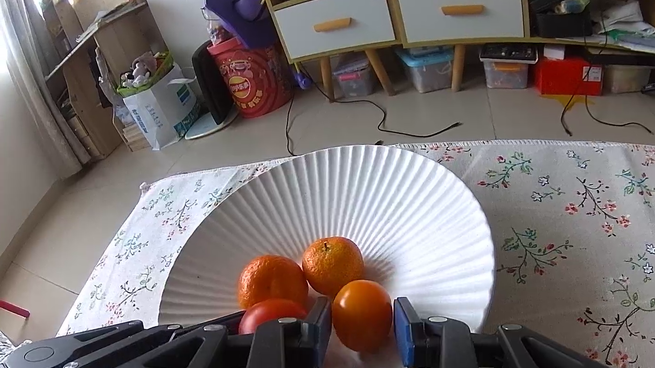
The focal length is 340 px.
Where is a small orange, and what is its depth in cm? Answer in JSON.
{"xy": [332, 263], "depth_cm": 19.3}
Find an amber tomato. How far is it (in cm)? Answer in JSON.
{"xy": [363, 306], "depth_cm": 13.5}
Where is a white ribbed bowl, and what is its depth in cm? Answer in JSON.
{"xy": [421, 232], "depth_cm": 19.9}
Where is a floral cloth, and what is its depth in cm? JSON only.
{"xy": [611, 238], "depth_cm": 18.8}
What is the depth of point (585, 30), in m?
0.697
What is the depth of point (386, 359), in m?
0.146
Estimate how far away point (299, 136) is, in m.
1.046
